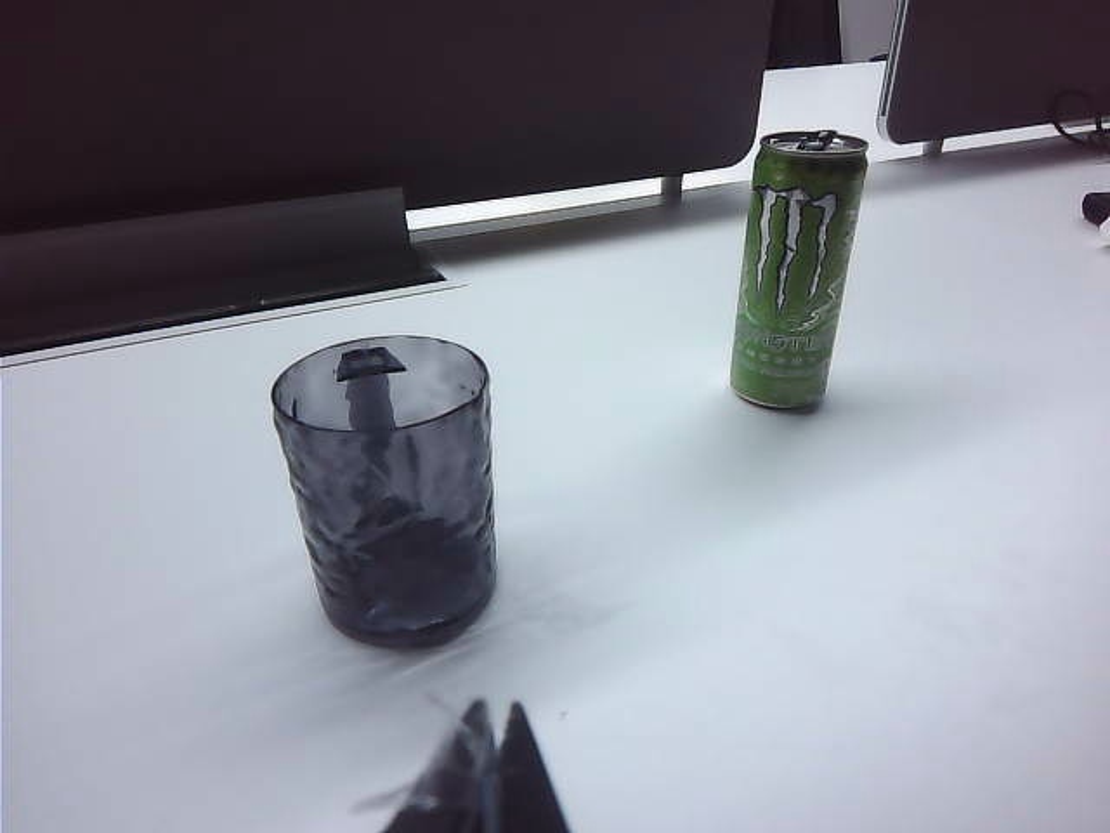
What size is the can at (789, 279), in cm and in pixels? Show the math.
Actual size ≈ 14.8 cm
Edge pixels: (768, 404), (816, 132)
Apparent size = √((816 - 768)² + (404 - 132)²) = 276 px
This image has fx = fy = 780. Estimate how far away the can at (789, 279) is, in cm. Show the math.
Distance = focal length · actual size / apparent size = 780 · 14.8 / 276 = 41.8 cm
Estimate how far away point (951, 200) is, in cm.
83.6
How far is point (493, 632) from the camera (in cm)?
30.9
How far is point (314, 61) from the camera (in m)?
0.618
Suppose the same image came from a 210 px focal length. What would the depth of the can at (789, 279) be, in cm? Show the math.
Distance = focal length · actual size / apparent size = 210 · 14.8 / 276 = 11.3 cm
